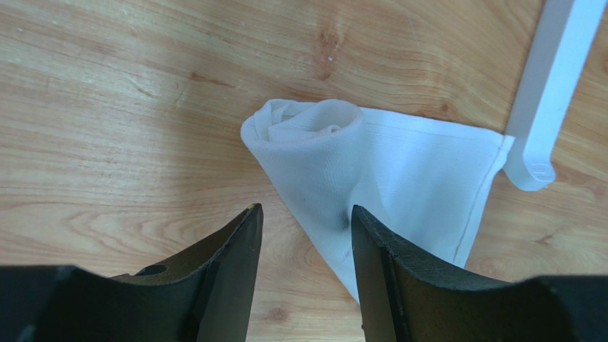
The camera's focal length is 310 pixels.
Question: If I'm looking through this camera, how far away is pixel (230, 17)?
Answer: 14.2 centimetres

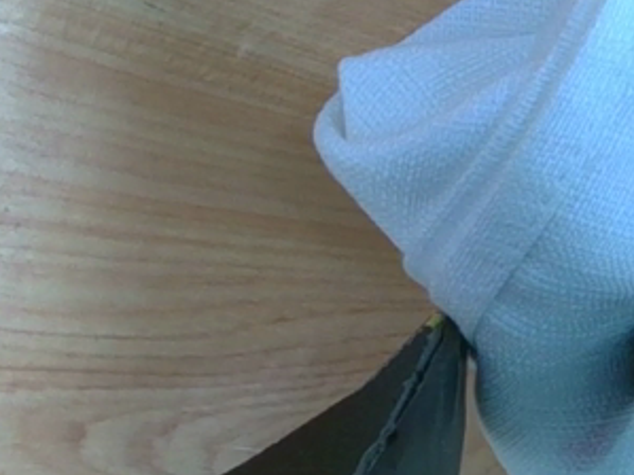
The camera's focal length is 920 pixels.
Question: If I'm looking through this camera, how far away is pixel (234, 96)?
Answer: 13.9 centimetres

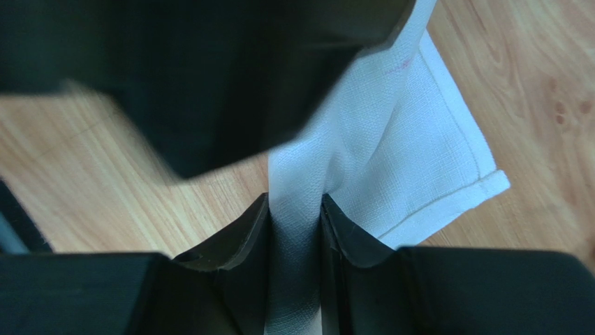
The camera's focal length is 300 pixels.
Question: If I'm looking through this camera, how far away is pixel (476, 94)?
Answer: 13.9 centimetres

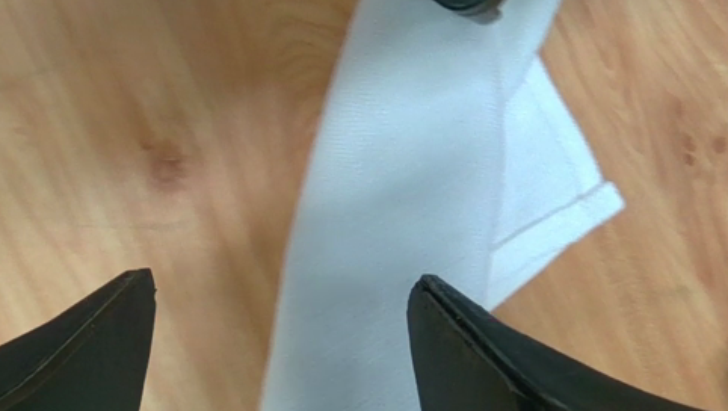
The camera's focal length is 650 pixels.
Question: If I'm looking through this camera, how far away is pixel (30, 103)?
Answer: 17.9 centimetres

